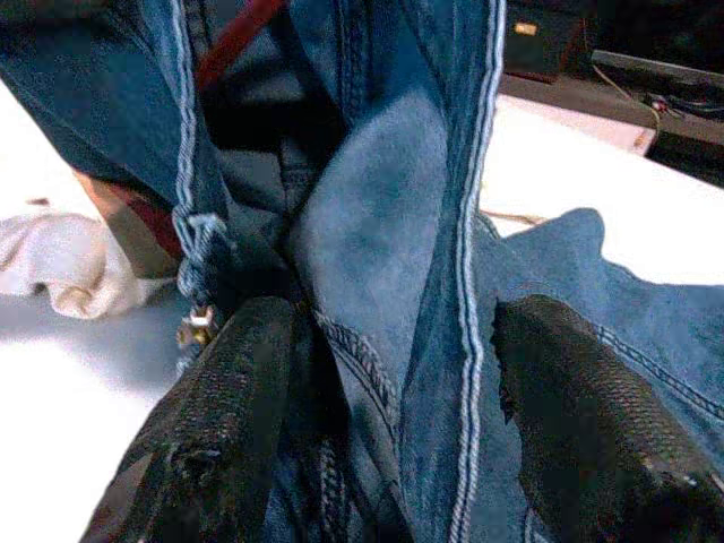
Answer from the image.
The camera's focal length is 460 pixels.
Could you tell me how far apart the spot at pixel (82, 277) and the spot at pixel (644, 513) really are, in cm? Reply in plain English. The estimated distance from the spot at pixel (644, 513) to the spot at pixel (82, 277) is 27.1 cm.
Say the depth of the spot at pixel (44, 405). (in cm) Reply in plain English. The spot at pixel (44, 405) lies at roughly 20.2 cm from the camera.
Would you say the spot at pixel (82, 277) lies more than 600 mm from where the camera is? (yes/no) no
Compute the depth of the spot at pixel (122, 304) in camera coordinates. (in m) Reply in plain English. The camera is separated from the spot at pixel (122, 304) by 0.249 m.
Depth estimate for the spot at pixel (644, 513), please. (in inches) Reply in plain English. The camera is separated from the spot at pixel (644, 513) by 2.2 in.
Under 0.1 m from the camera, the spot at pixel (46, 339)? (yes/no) no
